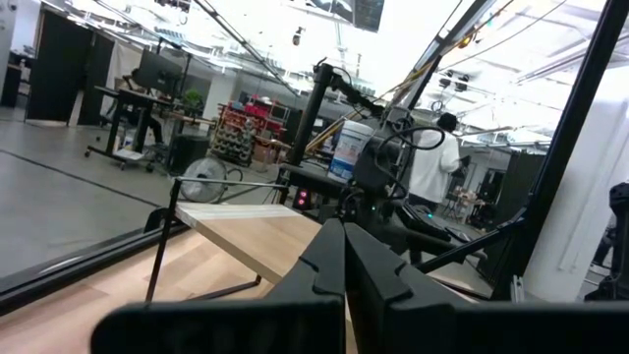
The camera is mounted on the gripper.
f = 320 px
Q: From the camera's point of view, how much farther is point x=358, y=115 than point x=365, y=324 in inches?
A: about 31.4 inches
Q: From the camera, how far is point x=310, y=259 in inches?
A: about 3.0 inches
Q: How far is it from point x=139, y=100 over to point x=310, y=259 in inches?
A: about 97.5 inches
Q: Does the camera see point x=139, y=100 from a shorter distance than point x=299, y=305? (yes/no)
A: no
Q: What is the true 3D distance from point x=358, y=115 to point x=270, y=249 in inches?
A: about 24.4 inches
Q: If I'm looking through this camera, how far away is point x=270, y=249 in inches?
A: about 12.8 inches
